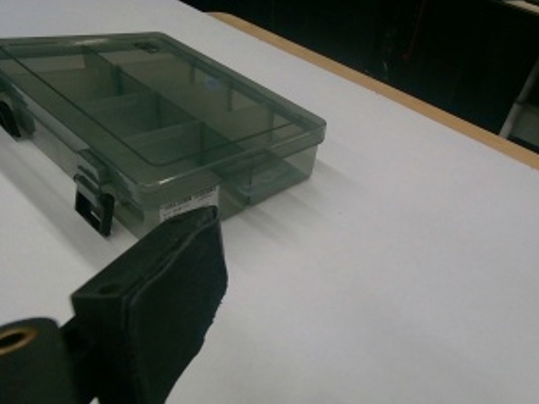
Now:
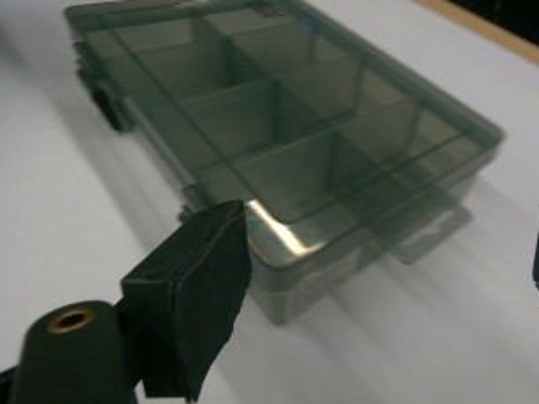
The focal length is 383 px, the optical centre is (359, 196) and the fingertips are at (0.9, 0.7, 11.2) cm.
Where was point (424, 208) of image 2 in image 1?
[262, 166]
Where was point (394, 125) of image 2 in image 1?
[245, 120]
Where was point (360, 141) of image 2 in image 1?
[218, 128]
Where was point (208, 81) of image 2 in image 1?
[100, 92]
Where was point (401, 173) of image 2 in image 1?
[243, 142]
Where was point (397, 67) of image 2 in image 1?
[253, 85]
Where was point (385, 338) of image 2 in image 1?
[241, 258]
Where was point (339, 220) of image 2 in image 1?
[194, 164]
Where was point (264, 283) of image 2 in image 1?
[139, 203]
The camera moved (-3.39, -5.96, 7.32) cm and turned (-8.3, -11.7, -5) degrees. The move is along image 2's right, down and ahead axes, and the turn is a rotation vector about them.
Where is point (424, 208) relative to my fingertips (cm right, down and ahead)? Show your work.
Match in image 1: (262, 166)
Lens distortion: small
With the camera's turn undone = (262, 166) rotated by (8.3, 11.7, 5) degrees = (346, 106)
Parallax in y = 106 - 208 = -102 px
Pixels from centre = 106 - 196 = -90 px
Depth = (focal length * move down - pixels from centre * move ahead) / parallax = (383 * (-5.96) - (-90) * 7.32) / (-102) = (-2282.68 - (-658.8)) / (-102) = -1623.88 / (-102) = 15.9 cm
Right of the camera = (x - centre x) * depth / focal length = (424 - 359) * 15.9 / 383 = 2.7 cm
Down from the camera = (y - centre y) * depth / focal length = (208 - 196) * 15.9 / 383 = 0.5 cm
Offset = (right, down, depth) - fingertips = (2.7, 0.5, 15.9) - (0.9, 0.7, 11.2) = (1.8, -0.2, 4.7) cm
Between the fingers? no
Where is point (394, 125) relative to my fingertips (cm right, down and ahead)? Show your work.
Match in image 1: (245, 120)
Lens distortion: small
With the camera's turn undone = (245, 120) rotated by (8.3, 11.7, 5) degrees = (333, 58)
Parallax in y = 58 - 125 = -67 px
Pixels from centre = 58 - 196 = -138 px
Depth = (focal length * move down - pixels from centre * move ahead) / parallax = (383 * (-5.96) - (-138) * 7.32) / (-67) = (-2282.68 - (-1010.16)) / (-67) = -1272.52 / (-67) = 19.0 cm
Right of the camera = (x - centre x) * depth / focal length = (394 - 359) * 19.0 / 383 = 1.7 cm
Down from the camera = (y - centre y) * depth / focal length = (125 - 196) * 19.0 / 383 = -3.5 cm
Offset = (right, down, depth) - fingertips = (1.7, -3.5, 19.0) - (0.9, 0.7, 11.2) = (0.8, -4.2, 7.8) cm
Between the fingers? no
